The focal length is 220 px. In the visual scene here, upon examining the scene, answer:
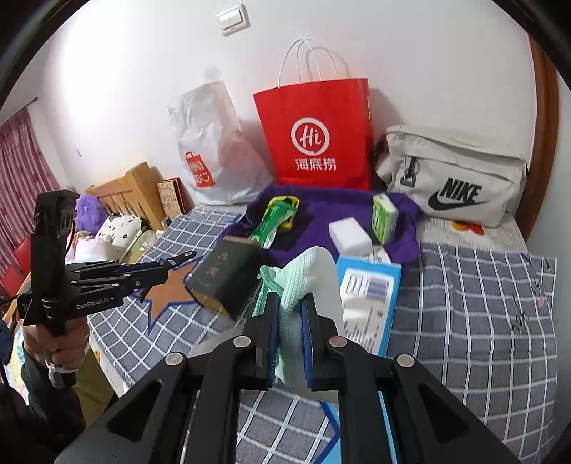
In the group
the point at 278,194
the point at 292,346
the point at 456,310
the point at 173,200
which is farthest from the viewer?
the point at 173,200

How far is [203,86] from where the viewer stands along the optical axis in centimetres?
35.4

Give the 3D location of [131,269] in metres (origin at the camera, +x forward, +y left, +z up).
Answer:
(0.200, 0.179, -0.029)

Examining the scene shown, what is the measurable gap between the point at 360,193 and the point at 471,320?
33.1 centimetres

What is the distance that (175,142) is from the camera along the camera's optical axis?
0.72m

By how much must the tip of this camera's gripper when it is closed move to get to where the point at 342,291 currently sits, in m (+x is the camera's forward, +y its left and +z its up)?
(0.124, -0.061, -0.021)

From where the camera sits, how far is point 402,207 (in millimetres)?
387

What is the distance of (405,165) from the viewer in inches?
15.07

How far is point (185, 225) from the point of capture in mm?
554

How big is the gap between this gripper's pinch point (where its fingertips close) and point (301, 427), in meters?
0.18

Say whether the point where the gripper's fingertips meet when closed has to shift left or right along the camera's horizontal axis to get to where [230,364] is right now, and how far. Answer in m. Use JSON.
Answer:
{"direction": "left", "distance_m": 0.021}

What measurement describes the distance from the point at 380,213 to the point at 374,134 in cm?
25.2

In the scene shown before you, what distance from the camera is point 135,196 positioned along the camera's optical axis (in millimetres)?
951

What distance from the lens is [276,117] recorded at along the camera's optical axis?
16.60 inches

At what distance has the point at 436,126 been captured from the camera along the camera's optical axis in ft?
1.25

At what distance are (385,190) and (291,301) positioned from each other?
47.5 cm

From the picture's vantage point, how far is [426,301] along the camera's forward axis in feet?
0.87

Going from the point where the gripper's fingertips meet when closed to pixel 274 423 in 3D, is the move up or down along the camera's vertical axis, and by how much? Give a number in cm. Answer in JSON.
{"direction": "down", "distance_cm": 17.5}

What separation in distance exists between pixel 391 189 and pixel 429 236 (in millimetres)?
142

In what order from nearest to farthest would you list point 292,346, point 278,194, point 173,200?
point 292,346 → point 278,194 → point 173,200

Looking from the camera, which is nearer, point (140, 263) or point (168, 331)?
point (140, 263)

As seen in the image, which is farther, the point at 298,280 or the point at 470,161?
the point at 470,161

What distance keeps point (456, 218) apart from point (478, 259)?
0.11m

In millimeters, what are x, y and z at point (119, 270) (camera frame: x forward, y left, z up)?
(190, 191, -30)

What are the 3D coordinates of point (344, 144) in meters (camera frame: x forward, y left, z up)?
(0.403, -0.111, 0.199)

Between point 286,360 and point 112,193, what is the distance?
1.57 meters

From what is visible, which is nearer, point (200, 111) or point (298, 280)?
point (298, 280)
